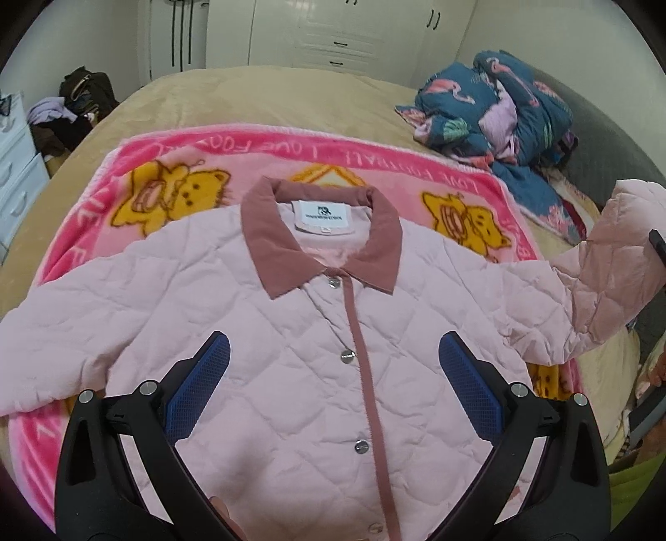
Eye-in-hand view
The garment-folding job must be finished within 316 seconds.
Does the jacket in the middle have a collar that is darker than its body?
Yes, its collar is a darker, brownish pink.
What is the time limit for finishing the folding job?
The folding job has a time limit of 316 seconds.
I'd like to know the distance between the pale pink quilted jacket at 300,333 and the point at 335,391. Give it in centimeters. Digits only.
7.3
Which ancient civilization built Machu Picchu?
The Inca
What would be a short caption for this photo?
Gripper above a jacket on a bed
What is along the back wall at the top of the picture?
There are white cabinets with dark handles along the back wall.
